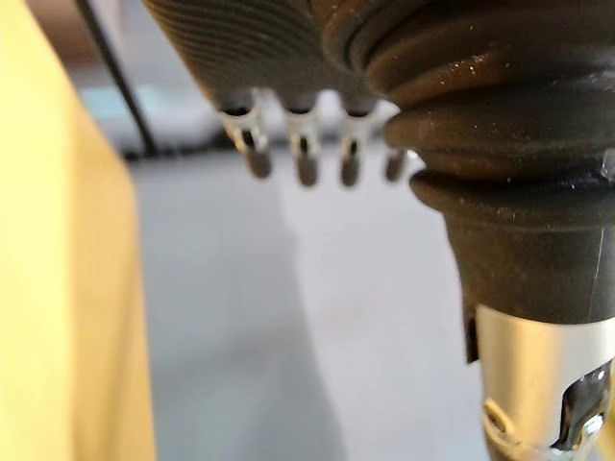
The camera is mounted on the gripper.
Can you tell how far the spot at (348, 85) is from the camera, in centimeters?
Somewhere near 10.1 cm.
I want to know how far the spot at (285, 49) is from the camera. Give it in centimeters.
About 8.3 cm.
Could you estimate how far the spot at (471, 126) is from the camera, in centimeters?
Somewhere near 5.0 cm.
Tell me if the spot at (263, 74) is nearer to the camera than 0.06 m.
No.
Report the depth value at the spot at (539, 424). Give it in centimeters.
8.5 cm or so.
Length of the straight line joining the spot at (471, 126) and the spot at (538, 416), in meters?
Just about 0.063 m.
